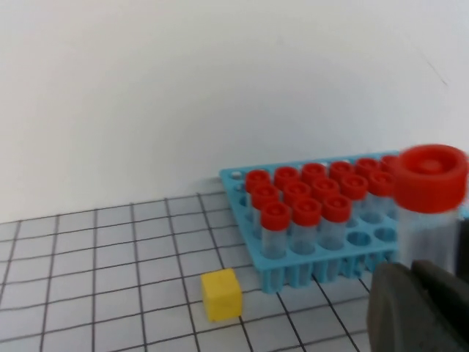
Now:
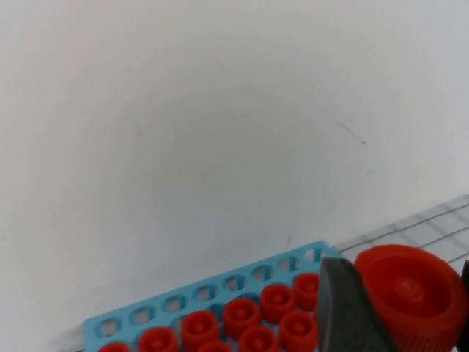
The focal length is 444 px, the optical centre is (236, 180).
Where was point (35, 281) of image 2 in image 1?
[188, 138]
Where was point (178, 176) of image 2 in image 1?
[299, 78]
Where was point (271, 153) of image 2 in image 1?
[372, 72]
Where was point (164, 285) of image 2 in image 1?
[271, 162]
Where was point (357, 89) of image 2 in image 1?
[451, 30]
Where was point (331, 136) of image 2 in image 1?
[422, 66]
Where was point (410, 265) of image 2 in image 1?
moved
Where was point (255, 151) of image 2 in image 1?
[360, 68]
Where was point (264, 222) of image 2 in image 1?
[354, 128]
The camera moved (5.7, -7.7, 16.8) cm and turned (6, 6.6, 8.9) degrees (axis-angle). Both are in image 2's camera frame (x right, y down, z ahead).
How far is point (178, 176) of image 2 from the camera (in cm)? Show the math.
In image 1: (299, 78)
Lens distortion: small
With the camera's turn undone = (299, 78) rotated by (-6, -6.6, -8.9) degrees = (234, 122)
Shift in x = 234 − 178 = 56 px
Pixels from centre = 234 − 236 = -2 px
Depth = (focal length × move right − pixels from centre × move ahead) / shift = (444 × 5.7 − (-2) × 16.8) / 56 = (2530.8 − (-33.6)) / 56 = 2564.4 / 56 = 45.8 cm
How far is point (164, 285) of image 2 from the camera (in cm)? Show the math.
In image 1: (271, 162)
Lens distortion: small
With the camera's turn undone = (271, 162) rotated by (-6, -6.6, -8.9) degrees = (220, 207)
Shift in y = 207 − 285 = -78 px
Pixels from centre = 207 − 180 = 27 px
Depth = (focal length × move down − pixels from centre × move ahead) / shift = (444 × (-7.7) − 27 × 16.8) / (-78) = (-3418.8 − 453.6) / (-78) = -3872.4 / (-78) = 49.6 cm
